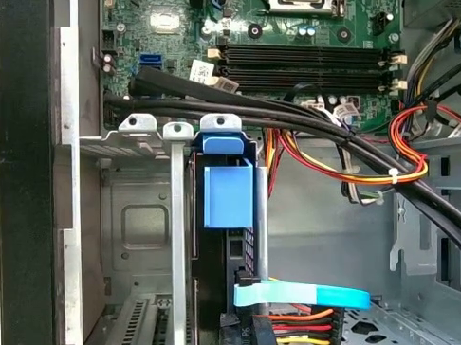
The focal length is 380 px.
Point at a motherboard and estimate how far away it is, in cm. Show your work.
Pixel: (272, 22)
Edge pixels: (101, 39), (399, 39)
Span in the image = 399 - 101 = 298 px
True span ≈ 24.2 cm
Depth = focal length × true span / span in the image = 380 × 24.2 / 298 = 30.9 cm
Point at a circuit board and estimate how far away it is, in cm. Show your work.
Pixel: (150, 16)
Edge pixels: (101, 23), (399, 23)
Span in the image = 399 - 101 = 298 px
True span ≈ 24.5 cm
Depth = focal length × true span / span in the image = 380 × 24.5 / 298 = 31.2 cm
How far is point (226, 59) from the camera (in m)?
0.290
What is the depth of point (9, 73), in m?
0.132
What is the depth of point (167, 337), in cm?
22.6
